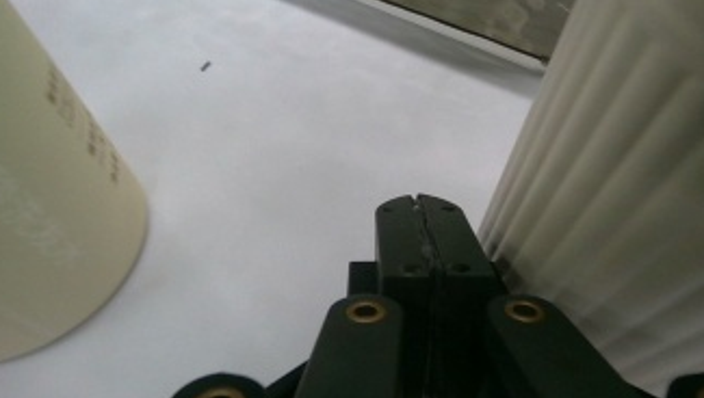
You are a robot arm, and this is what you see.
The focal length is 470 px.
**Question:** what is distance of the green bottle @ column 3, row 197 to the camera
**Answer:** 10.3 cm

**Question:** Please compare the spot at pixel column 421, row 169 and the spot at pixel column 237, row 301 and say which is nearer to the camera.
**Answer:** The spot at pixel column 237, row 301

**Question:** depth from camera for the spot at pixel column 289, row 262
**Answer:** 15.3 cm

**Question:** Looking at this photo, what's the depth of the spot at pixel column 364, row 22?
**Answer:** 21.6 cm

**Question:** The spot at pixel column 11, row 357 or the spot at pixel column 42, row 115, farther from camera?
**Answer:** The spot at pixel column 11, row 357

**Question:** Looking at this photo, what's the depth of the spot at pixel column 518, row 301?
**Answer:** 7.1 cm

